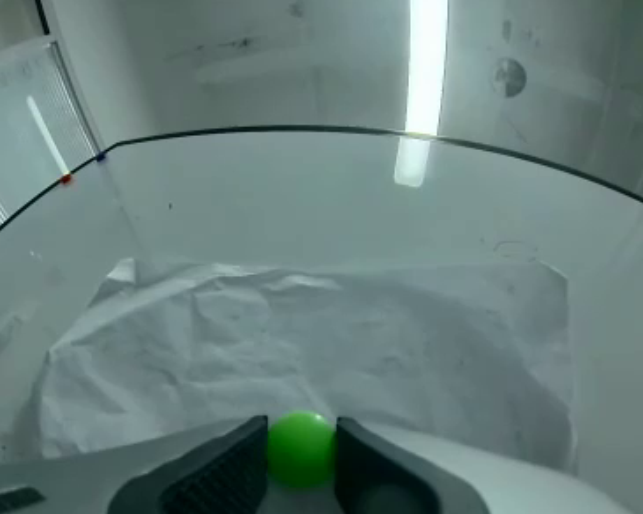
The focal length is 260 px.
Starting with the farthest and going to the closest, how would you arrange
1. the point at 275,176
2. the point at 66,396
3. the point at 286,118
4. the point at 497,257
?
the point at 286,118
the point at 275,176
the point at 497,257
the point at 66,396

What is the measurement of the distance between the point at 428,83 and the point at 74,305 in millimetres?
1642

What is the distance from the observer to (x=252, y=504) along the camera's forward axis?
3.10 inches

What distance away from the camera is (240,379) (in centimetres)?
11.4

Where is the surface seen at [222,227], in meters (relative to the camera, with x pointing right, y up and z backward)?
(-0.082, 0.025, -0.214)

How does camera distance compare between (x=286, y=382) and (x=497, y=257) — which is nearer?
(x=286, y=382)

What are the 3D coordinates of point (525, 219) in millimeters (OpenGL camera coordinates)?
(192, 40, -222)

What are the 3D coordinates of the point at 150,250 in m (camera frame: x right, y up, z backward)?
(-0.141, 0.008, -0.196)

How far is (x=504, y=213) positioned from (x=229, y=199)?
0.262 m

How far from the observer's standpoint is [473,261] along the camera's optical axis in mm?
177

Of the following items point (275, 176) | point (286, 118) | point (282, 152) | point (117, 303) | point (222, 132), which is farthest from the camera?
point (286, 118)

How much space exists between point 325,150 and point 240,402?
1.039 ft

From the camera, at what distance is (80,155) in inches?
52.23

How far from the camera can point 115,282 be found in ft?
0.547

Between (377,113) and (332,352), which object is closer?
(332,352)

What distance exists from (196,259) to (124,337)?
0.076 meters

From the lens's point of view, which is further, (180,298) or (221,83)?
(221,83)

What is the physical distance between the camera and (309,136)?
1.291 ft

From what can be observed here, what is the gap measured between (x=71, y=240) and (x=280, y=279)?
0.844 ft

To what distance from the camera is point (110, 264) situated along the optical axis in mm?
185

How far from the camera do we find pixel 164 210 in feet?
0.807

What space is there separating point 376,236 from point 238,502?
0.179 meters

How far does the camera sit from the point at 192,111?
2276 millimetres
